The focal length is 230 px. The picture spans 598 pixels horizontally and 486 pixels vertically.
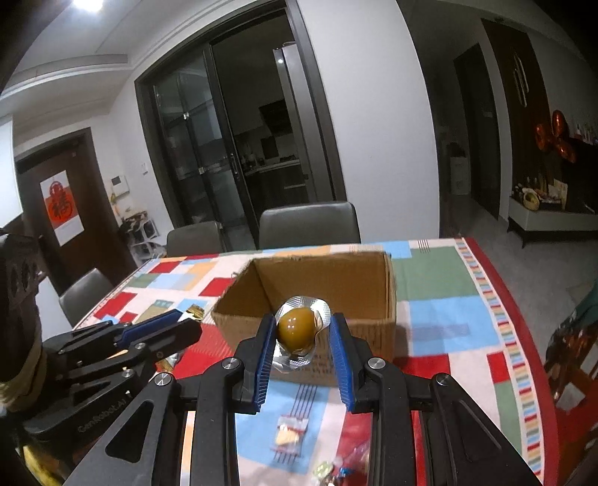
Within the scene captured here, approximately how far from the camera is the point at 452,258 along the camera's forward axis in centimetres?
51.0

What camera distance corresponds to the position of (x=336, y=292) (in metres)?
0.388

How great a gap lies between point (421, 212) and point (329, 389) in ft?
4.303

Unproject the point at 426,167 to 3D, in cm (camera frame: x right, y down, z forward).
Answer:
(73.4, -53.1, 114.8)

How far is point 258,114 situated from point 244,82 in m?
0.640

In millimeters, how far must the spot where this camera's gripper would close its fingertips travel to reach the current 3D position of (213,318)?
200

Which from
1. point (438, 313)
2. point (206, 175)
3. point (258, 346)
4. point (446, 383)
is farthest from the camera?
point (206, 175)

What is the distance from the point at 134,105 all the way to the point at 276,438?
2467 millimetres

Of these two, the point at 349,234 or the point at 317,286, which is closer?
the point at 317,286

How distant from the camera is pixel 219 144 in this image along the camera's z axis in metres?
1.534

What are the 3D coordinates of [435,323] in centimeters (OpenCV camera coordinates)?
(24.4, 12.1, 35.8)

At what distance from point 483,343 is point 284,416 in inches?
13.59

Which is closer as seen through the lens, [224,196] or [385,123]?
[385,123]

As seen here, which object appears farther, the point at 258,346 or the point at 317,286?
the point at 317,286

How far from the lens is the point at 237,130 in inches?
134.12

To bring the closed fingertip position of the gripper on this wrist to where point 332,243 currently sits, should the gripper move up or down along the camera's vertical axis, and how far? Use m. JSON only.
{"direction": "up", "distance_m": 0.084}

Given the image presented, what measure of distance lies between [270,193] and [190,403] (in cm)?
382.3

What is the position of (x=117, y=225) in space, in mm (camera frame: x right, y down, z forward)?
(-1896, -332, 1787)

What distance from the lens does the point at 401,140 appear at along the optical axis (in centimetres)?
111.3

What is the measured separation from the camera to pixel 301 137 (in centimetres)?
150.3

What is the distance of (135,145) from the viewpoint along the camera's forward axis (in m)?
1.547

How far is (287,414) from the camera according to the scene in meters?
0.283

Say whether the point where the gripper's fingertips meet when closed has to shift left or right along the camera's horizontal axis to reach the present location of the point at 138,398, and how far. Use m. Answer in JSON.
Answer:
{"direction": "left", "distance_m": 0.057}

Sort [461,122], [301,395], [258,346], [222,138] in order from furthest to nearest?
[461,122] > [222,138] > [301,395] > [258,346]

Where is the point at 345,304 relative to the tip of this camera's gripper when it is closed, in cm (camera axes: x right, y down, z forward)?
(7.4, 4.5, 26.6)

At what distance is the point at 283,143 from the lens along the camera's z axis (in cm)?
359.6

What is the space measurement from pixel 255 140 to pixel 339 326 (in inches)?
164.42
